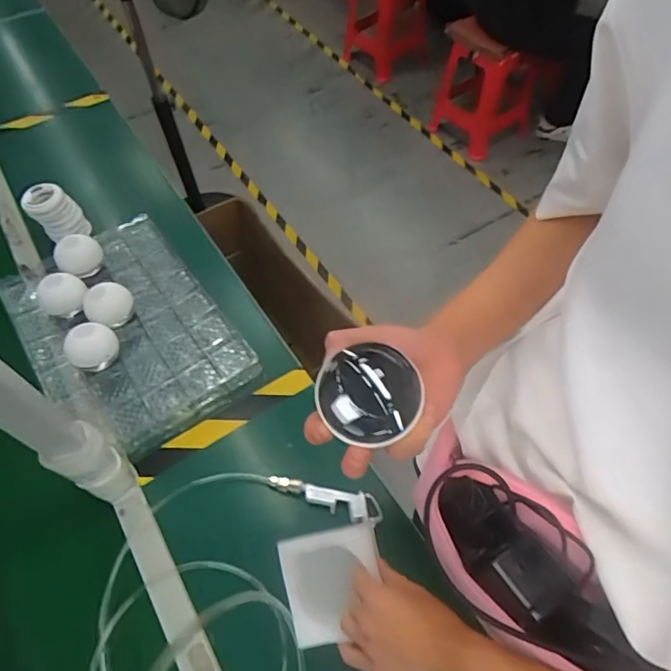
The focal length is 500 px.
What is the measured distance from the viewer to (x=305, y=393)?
832 millimetres

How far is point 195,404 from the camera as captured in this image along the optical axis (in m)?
0.797

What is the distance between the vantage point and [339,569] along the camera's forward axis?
547 millimetres

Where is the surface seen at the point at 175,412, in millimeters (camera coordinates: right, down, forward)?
(-252, 123, 790)

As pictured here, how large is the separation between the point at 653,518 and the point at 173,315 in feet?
2.609

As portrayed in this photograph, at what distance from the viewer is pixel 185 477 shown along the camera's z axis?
0.749 metres

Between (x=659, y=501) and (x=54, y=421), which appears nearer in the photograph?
(x=659, y=501)

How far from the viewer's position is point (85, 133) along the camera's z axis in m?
1.298

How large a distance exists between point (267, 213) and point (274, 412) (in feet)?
5.157

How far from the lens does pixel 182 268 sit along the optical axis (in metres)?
0.967

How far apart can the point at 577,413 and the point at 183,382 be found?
24.75 inches

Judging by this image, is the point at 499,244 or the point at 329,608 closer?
the point at 329,608

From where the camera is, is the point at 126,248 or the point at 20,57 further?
the point at 20,57

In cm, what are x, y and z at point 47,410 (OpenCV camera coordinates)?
(-30.7, 8.0, 53.5)

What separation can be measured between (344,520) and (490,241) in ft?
5.323

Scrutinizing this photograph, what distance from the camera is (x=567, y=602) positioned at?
14.75 inches

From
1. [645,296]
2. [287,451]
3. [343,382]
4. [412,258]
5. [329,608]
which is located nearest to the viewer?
[645,296]

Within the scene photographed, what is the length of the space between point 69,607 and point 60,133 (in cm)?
108.4

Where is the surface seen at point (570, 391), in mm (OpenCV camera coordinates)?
(178, 43, 375)

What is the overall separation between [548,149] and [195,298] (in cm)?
212.4

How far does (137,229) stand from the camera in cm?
102.1

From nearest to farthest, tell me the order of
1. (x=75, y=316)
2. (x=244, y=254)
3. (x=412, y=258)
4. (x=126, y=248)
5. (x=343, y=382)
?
(x=343, y=382) < (x=75, y=316) < (x=126, y=248) < (x=244, y=254) < (x=412, y=258)

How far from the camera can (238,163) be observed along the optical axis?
252.3cm
